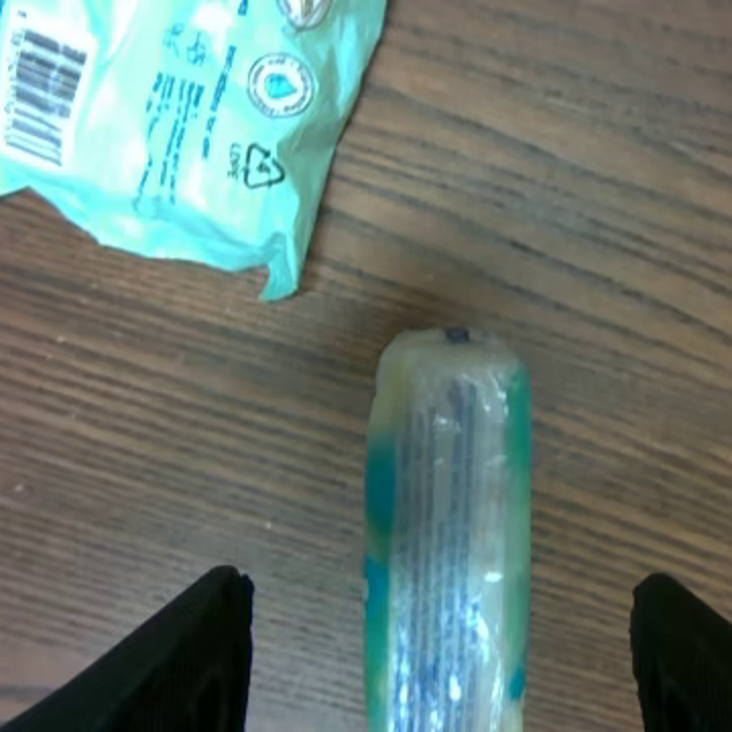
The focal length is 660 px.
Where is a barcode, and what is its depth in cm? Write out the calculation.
Position in the image: (47, 70)
Edges: (9, 86), (79, 100)
Span in the image = sqrt((79 - 9)**2 + (100 - 86)**2) = 71 px
True span ~ 1.4 cm
Distance from the camera = focal length * true span / span in the image = 660 * 1.4 / 71 = 13.0 cm
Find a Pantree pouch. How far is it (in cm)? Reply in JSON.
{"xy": [155, 108], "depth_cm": 13.0}
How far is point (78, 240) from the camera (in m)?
0.15
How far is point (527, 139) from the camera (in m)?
0.15
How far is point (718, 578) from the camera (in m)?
0.17
